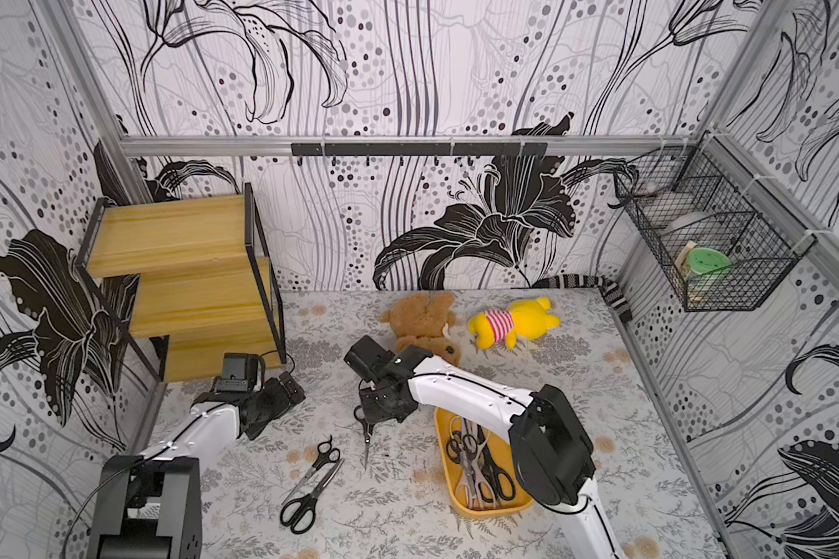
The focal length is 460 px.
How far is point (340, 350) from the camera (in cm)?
111.4
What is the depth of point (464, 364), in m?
1.097
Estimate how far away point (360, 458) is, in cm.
93.9
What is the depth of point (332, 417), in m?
0.998
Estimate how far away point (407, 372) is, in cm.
67.5
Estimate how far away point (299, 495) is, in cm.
89.2
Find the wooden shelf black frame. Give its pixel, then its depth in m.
(206, 304), 1.031 m
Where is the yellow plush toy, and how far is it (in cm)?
(508, 330), 108.4 cm
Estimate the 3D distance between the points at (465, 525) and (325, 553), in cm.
26.2
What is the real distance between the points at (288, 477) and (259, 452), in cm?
8.8
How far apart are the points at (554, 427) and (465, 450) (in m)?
0.329
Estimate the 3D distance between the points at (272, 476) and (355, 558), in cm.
23.0
